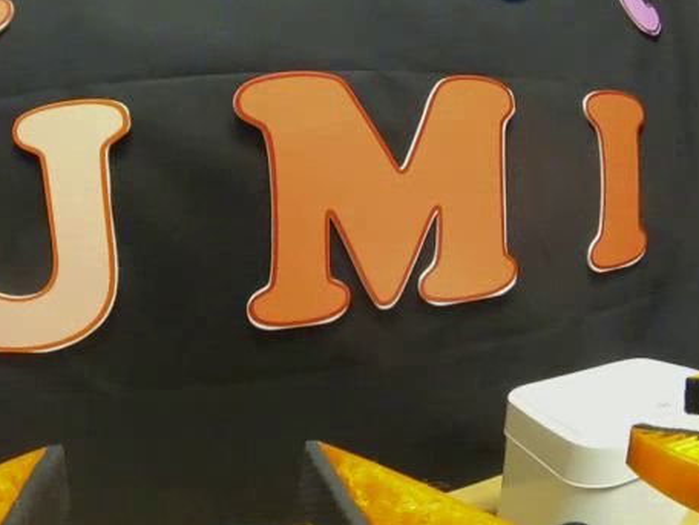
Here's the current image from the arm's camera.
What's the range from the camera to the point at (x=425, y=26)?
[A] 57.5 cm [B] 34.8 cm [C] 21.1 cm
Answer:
A
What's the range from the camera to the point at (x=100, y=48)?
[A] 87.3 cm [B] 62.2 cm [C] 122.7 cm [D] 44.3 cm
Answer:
D
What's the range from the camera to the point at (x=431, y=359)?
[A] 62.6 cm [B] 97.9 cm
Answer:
A
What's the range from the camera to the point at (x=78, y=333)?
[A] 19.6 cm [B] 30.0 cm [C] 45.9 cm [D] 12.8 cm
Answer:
C
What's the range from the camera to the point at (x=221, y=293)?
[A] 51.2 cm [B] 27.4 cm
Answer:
A
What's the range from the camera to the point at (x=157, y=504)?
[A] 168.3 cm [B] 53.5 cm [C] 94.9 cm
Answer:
B
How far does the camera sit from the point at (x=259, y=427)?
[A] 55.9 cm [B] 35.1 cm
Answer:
A
